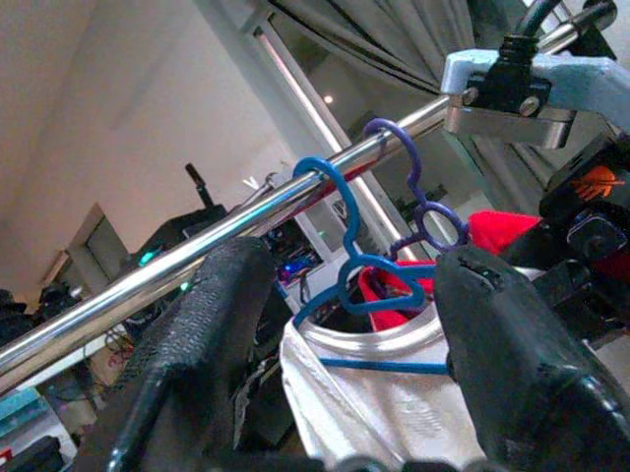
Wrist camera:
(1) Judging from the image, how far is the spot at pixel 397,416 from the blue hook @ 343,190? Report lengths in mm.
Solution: My estimate is 159 millimeters.
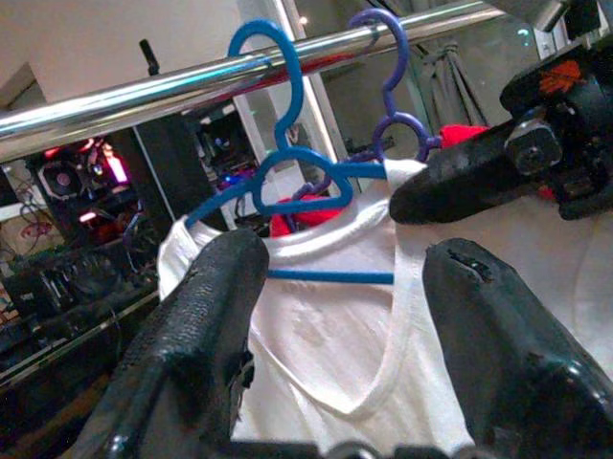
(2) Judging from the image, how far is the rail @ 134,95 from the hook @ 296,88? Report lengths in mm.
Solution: My estimate is 92 millimeters.
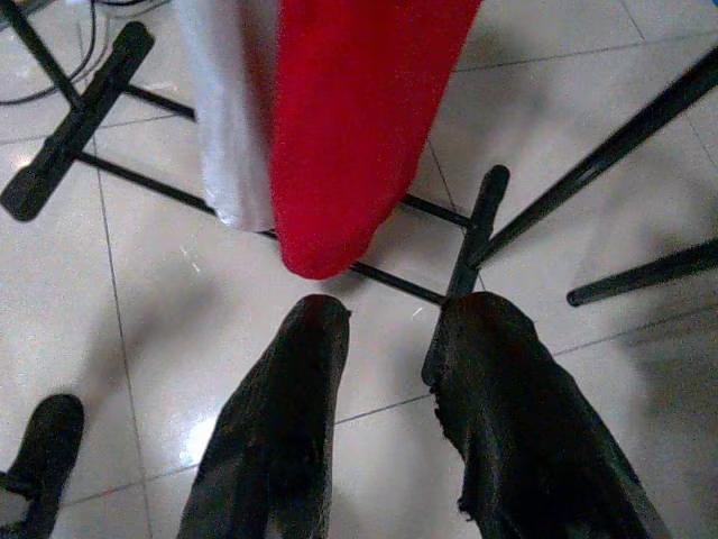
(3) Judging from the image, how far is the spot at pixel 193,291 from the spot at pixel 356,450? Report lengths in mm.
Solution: My estimate is 353 millimeters.
